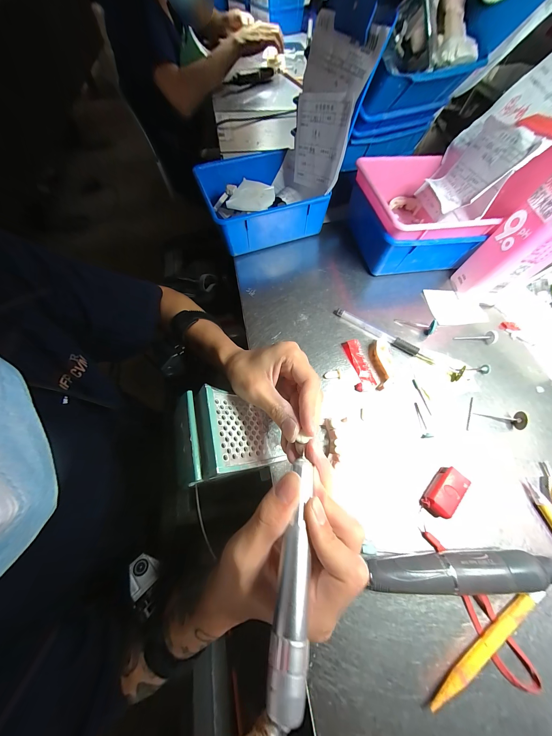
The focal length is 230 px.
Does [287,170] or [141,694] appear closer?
[141,694]

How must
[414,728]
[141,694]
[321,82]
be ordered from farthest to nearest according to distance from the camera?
[321,82] → [141,694] → [414,728]

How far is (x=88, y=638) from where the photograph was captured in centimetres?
21.4

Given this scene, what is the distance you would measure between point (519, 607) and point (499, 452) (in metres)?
0.127

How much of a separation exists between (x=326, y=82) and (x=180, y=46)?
806 mm

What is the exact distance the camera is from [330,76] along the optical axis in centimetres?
28.6

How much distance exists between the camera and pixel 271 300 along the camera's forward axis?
33.1cm

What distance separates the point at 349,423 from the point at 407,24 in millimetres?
486

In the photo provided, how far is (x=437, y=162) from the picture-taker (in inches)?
13.62

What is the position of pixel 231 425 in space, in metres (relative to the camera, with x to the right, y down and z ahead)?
(-0.041, 0.053, 0.215)

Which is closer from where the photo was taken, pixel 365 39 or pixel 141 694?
pixel 141 694

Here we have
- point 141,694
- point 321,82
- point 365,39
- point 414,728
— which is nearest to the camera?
point 414,728

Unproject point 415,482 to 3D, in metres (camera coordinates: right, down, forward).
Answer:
(0.140, 0.116, 0.234)

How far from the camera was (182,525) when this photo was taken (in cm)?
30.4

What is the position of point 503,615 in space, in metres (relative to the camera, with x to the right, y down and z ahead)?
(0.183, 0.199, 0.187)

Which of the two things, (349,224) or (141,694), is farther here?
(349,224)

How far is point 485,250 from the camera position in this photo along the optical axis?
0.303m

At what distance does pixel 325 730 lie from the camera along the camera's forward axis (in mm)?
164

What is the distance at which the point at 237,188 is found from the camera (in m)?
0.357

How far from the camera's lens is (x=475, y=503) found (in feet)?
0.748

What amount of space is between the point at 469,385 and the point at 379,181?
1.095 feet

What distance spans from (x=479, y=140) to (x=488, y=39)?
0.129 meters

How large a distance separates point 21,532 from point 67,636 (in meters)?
0.228
